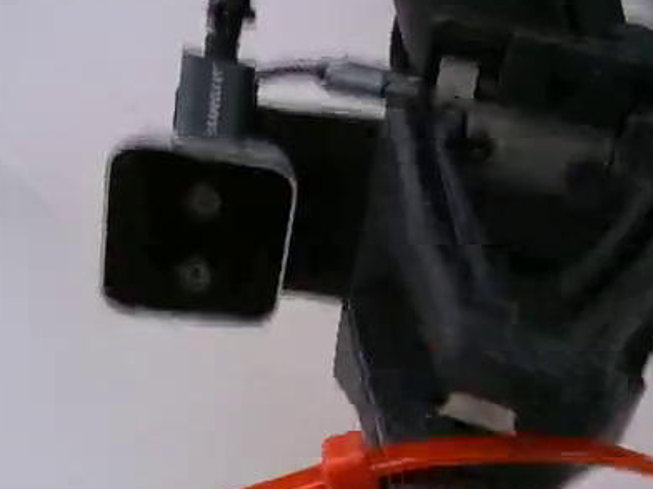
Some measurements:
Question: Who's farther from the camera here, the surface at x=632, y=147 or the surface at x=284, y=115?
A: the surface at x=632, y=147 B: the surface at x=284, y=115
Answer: B

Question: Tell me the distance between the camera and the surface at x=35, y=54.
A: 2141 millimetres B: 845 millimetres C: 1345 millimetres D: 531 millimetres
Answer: B

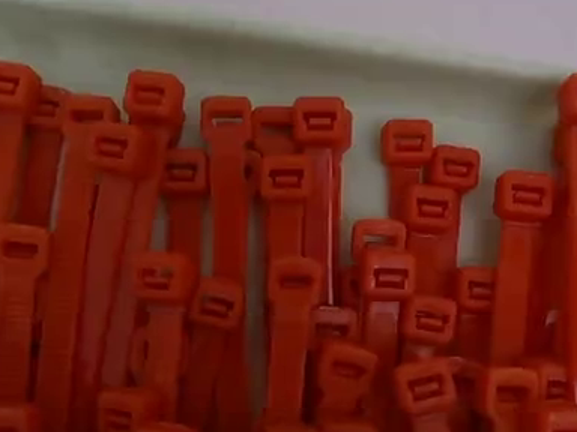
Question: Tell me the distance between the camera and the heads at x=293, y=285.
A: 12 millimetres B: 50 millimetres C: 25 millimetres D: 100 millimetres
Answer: D

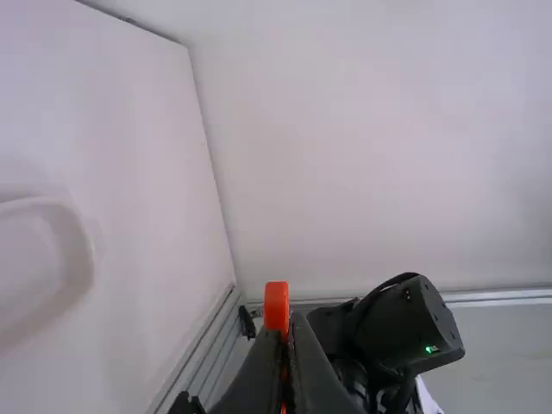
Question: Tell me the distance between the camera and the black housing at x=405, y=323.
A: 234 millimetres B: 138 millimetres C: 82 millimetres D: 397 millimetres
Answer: A

